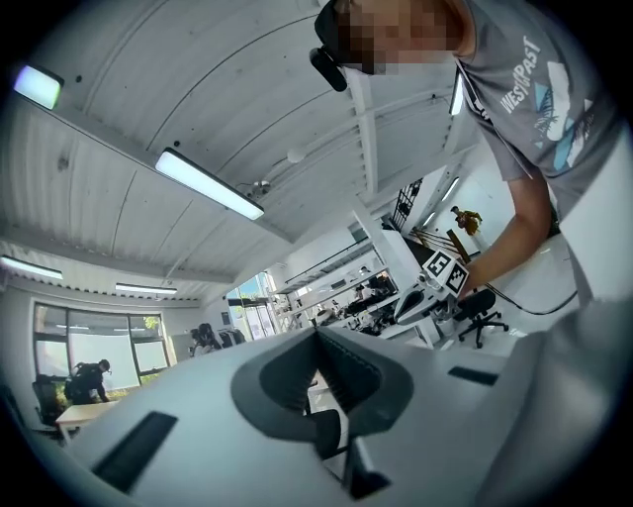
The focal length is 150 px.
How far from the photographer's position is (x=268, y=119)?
1200 millimetres
